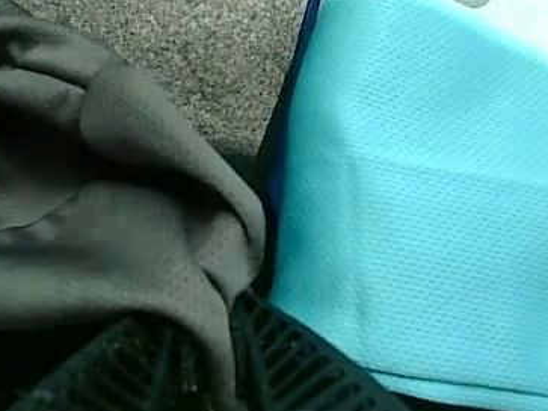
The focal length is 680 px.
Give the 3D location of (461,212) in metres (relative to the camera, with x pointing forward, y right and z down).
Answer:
(0.150, 0.040, 0.001)

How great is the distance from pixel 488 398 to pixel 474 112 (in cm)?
6.2

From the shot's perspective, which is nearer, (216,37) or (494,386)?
(494,386)

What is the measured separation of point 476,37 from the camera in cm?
16.1

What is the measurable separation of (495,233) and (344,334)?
0.130ft

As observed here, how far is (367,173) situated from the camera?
149 millimetres

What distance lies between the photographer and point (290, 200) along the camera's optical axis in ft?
0.52

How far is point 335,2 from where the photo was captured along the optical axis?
0.532 feet

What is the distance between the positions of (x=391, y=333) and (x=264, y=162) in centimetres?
10.3

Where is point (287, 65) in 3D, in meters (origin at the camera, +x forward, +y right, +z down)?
(0.236, 0.005, -0.048)

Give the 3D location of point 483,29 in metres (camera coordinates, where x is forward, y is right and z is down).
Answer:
(0.162, 0.049, -0.041)

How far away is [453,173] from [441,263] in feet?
0.07

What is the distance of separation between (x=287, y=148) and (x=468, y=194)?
42mm

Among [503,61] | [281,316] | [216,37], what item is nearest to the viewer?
[281,316]

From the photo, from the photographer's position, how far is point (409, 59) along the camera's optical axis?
0.510ft

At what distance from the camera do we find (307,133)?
0.16m

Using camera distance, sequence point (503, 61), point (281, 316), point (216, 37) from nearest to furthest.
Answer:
1. point (281, 316)
2. point (503, 61)
3. point (216, 37)

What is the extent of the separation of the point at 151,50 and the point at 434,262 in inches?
5.02

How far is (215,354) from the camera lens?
12.3cm

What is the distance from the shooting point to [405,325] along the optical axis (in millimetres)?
143

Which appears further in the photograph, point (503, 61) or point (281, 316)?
point (503, 61)

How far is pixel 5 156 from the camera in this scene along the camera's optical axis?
0.15 meters

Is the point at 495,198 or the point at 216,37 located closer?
the point at 495,198
